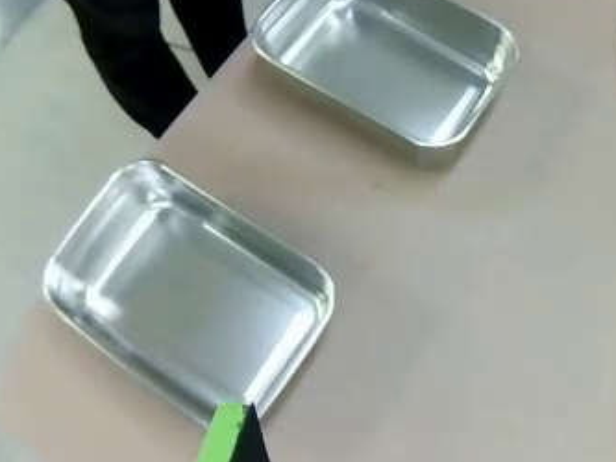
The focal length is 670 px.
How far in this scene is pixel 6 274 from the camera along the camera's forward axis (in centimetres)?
149.5

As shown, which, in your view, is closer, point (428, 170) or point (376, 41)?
point (428, 170)

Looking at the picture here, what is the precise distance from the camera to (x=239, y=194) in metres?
0.515

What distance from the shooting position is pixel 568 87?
0.526 m

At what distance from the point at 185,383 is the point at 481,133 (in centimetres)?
29.6

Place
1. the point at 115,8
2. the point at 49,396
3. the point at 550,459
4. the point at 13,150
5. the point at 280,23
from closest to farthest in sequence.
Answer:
the point at 550,459 → the point at 49,396 → the point at 280,23 → the point at 115,8 → the point at 13,150

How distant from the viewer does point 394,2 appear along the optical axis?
53.8 centimetres

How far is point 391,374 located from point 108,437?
0.211m

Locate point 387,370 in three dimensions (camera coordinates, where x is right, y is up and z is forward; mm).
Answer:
(54, -98, 462)

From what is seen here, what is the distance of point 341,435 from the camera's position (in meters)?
0.449

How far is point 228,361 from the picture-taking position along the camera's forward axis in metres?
0.468

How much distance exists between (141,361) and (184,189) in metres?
0.125

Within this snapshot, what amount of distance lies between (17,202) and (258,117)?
1.227 meters

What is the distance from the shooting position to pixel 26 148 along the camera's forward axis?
160.7cm

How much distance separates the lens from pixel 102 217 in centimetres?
47.2

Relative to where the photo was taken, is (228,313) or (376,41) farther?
(376,41)

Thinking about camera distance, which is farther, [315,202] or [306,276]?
[315,202]

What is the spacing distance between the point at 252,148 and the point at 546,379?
28.5cm

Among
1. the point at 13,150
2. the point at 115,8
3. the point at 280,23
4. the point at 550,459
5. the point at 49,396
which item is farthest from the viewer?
the point at 13,150

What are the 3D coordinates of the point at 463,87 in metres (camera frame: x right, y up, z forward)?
(0.125, 0.118, 0.528)

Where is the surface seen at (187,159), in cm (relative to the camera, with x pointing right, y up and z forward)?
(-9.7, 5.6, 52.9)

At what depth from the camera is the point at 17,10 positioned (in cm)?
177.5

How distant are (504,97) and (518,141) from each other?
0.042 metres
